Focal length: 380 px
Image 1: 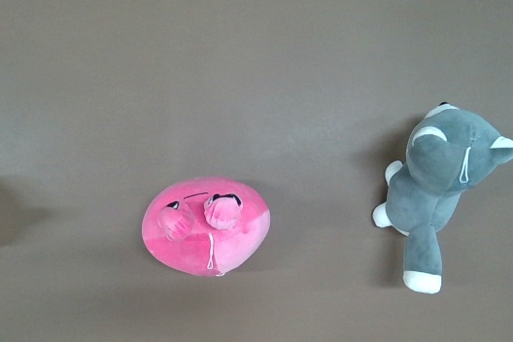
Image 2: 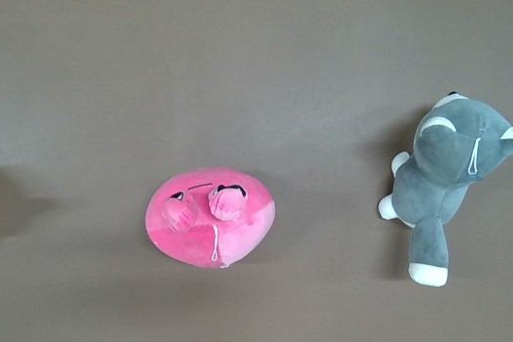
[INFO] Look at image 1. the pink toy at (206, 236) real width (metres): 0.186
